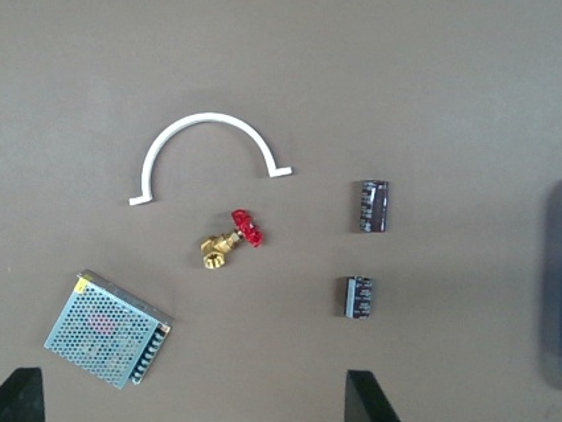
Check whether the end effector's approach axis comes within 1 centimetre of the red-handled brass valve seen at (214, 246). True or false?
False
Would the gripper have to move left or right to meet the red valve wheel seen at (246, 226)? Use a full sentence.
Relative to my fingers, the red valve wheel seen at (246, 226) is on my right.
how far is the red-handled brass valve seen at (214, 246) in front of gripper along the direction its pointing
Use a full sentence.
Only counting the approach direction, the red-handled brass valve seen at (214, 246) is forward of the fingertip plane by 44.9 centimetres.
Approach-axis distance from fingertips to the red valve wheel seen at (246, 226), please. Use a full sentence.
Projected onto the approach axis, the distance from the fingertips to the red valve wheel seen at (246, 226) comes to 43.5 centimetres.
